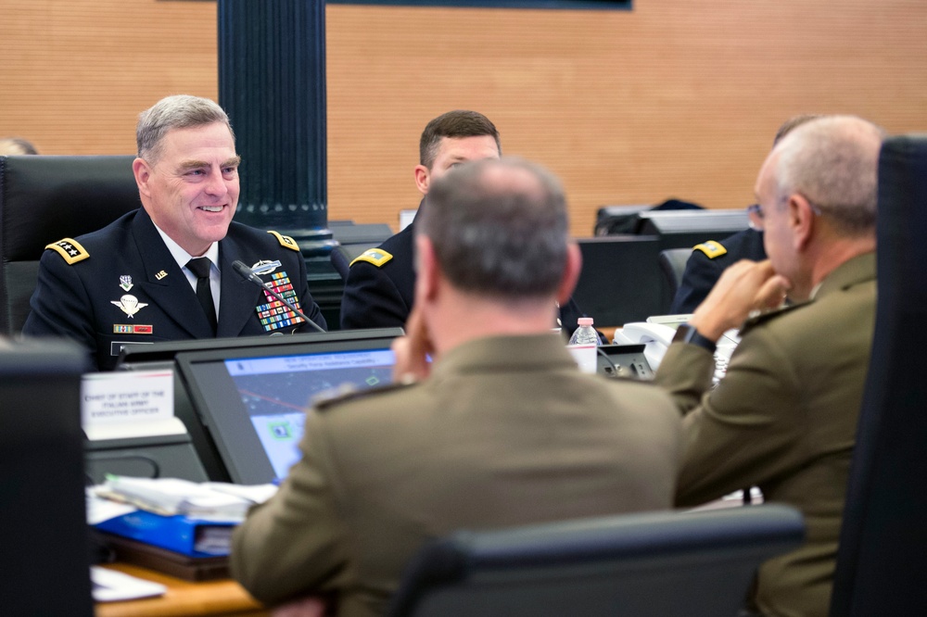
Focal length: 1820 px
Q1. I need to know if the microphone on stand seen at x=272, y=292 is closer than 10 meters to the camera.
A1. yes

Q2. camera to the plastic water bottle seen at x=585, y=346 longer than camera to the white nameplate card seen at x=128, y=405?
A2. yes

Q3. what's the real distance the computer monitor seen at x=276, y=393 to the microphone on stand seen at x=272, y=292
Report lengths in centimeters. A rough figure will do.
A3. 75 centimeters

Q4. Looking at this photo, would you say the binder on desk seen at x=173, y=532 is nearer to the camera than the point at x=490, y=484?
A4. no

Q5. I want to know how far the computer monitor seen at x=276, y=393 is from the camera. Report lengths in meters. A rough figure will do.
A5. 3.49 meters

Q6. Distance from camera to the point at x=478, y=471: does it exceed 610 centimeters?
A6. no

